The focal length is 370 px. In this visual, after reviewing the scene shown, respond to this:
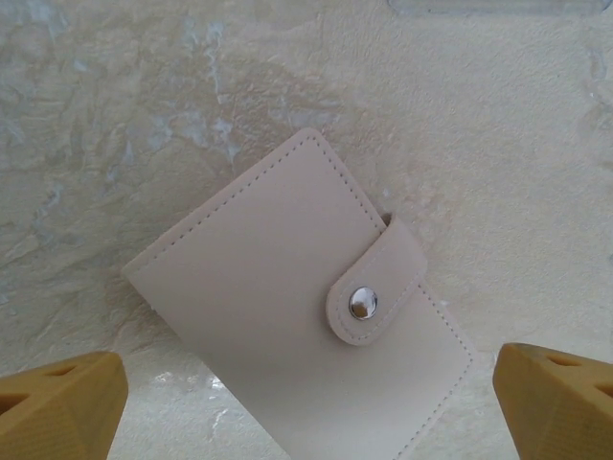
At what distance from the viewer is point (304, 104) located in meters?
0.14

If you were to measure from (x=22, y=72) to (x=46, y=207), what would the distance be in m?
0.04

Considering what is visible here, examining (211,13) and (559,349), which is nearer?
(211,13)

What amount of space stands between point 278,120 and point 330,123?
0.02m

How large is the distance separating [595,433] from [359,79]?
12.3 centimetres

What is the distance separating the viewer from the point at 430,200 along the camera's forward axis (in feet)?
0.49

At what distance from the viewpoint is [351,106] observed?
140mm

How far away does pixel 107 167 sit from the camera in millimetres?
121

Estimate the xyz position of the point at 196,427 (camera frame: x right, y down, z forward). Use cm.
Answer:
(-3.7, 7.1, 13.1)

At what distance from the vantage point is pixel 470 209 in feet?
0.50

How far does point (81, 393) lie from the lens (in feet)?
0.26

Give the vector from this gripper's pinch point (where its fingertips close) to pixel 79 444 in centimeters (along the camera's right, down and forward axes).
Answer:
(-4.8, 1.1, -1.6)

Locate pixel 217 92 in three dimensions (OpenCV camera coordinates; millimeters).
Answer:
(-29, -46, 128)

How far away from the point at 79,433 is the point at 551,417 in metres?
0.10

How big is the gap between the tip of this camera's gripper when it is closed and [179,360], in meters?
0.06

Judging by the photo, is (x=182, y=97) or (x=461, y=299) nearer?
(x=182, y=97)

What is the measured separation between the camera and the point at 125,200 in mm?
122

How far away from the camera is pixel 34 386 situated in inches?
2.88

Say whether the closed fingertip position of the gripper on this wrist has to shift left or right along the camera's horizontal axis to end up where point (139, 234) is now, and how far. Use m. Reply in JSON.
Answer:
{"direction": "left", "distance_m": 0.055}

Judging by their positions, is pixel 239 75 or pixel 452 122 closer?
pixel 239 75

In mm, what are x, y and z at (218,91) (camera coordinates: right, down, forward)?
(-29, -47, 128)

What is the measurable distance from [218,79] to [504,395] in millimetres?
126

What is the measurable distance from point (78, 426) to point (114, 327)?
0.05 m

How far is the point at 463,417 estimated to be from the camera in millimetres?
156

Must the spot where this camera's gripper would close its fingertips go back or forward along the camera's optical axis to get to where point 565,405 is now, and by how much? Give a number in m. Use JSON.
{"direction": "back", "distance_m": 0.025}
